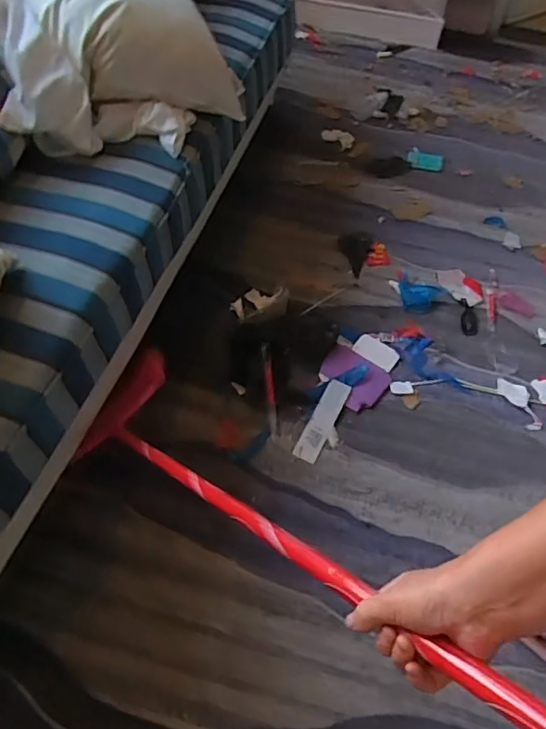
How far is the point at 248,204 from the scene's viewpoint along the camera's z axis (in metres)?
1.56

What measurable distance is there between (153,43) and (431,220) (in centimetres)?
87.5

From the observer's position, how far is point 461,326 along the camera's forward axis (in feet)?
4.32

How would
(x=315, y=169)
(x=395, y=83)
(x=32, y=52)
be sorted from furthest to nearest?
(x=395, y=83) > (x=315, y=169) > (x=32, y=52)

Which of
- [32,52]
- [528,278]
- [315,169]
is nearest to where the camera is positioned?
[32,52]

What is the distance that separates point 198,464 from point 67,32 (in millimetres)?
812

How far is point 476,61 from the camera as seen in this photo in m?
2.11

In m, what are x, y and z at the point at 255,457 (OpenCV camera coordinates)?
(-0.035, 0.183, 1.096)

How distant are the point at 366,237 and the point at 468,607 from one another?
120.8 centimetres

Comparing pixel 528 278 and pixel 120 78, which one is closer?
pixel 120 78

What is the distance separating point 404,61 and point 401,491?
1.76 metres

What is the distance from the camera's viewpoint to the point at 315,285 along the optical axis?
138.7 centimetres

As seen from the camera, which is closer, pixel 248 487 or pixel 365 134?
pixel 248 487

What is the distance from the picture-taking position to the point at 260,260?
141.7 centimetres

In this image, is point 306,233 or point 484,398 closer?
point 484,398

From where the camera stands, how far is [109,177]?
3.323 feet

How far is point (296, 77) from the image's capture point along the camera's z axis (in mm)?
1961

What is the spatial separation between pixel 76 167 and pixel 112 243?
8.99 inches

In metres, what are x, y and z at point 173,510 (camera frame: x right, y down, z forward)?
(-0.191, 0.281, 1.072)

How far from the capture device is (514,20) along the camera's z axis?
2293mm

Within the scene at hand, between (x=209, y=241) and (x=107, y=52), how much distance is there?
1.658 feet

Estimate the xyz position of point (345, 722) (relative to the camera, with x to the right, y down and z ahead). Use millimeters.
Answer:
(111, 551, 869)

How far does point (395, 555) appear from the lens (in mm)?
1020
